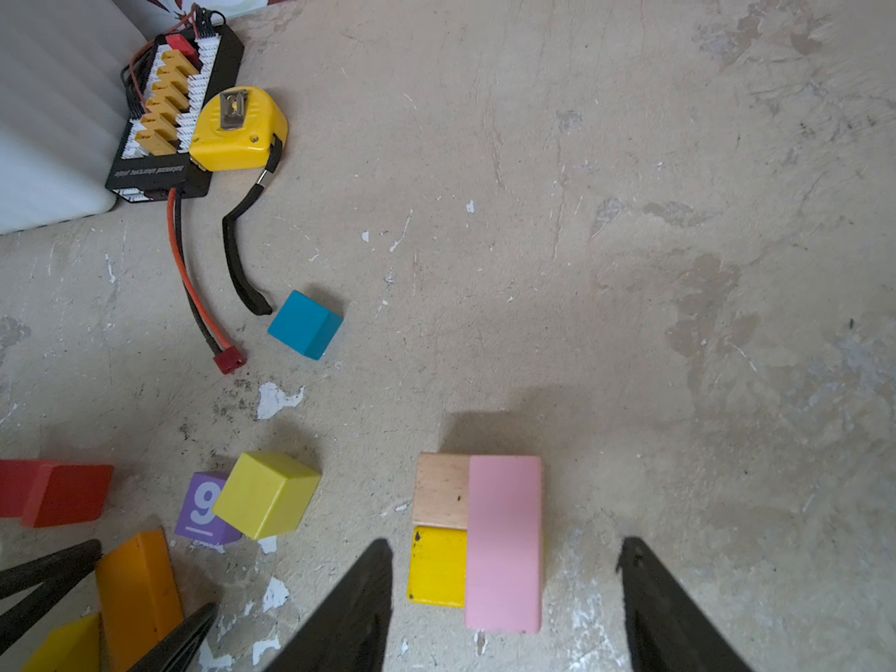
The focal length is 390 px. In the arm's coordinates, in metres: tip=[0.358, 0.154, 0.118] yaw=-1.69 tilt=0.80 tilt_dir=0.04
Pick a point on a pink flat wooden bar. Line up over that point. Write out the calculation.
Pink flat wooden bar: pixel (503, 542)
Spot straight below the gripper: (525, 530)
Error right in the image: about -0.010 m
Error up in the image: about -0.004 m
Image right, in the arm's axes = (cos(yaw), sin(yaw)) = (cos(-1.69), sin(-1.69)) = (-0.119, -0.993)
Image up, in the arm's axes = (-sin(yaw), cos(yaw)) = (0.993, -0.119)
Move = error right * image right + error up * image up = -0.010 * (-0.119, -0.993) + (-0.004) * (0.993, -0.119) = (-0.003, 0.010) m
New position = tip + move = (0.358, 0.154) + (-0.003, 0.010) = (0.355, 0.164) m
Distance to move = sqrt((-0.003)^2 + 0.010^2) = 0.010 m
Lined up already (within 0.02 m)? 0.010 < 0.02, so yes
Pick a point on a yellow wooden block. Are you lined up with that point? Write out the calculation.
Yellow wooden block: pixel (437, 566)
Spot straight below the gripper: (525, 530)
Error right in the image: about -0.040 m
Error up in the image: about -0.016 m
Image right, in the arm's axes = (cos(yaw), sin(yaw)) = (cos(-1.69), sin(-1.69)) = (-0.119, -0.993)
Image up, in the arm's axes = (-sin(yaw), cos(yaw)) = (0.993, -0.119)
Move = error right * image right + error up * image up = -0.040 * (-0.119, -0.993) + (-0.016) * (0.993, -0.119) = (-0.011, 0.042) m
New position = tip + move = (0.358, 0.154) + (-0.011, 0.042) = (0.347, 0.196) m
Distance to move = sqrt((-0.011)^2 + 0.042^2) = 0.043 m
Lined up (within 0.02 m)? 0.043 >= 0.02, so no
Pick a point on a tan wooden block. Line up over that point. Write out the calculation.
Tan wooden block: pixel (440, 491)
Spot straight below the gripper: (525, 530)
Error right in the image: about -0.040 m
Error up in the image: about 0.013 m
Image right, in the arm's axes = (cos(yaw), sin(yaw)) = (cos(-1.69), sin(-1.69)) = (-0.119, -0.993)
Image up, in the arm's axes = (-sin(yaw), cos(yaw)) = (0.993, -0.119)
Move = error right * image right + error up * image up = -0.040 * (-0.119, -0.993) + 0.013 * (0.993, -0.119) = (0.018, 0.038) m
New position = tip + move = (0.358, 0.154) + (0.018, 0.038) = (0.376, 0.192) m
Distance to move = sqrt(0.018^2 + 0.038^2) = 0.042 m
Lined up already (within 0.02 m)? 0.042 >= 0.02, so no
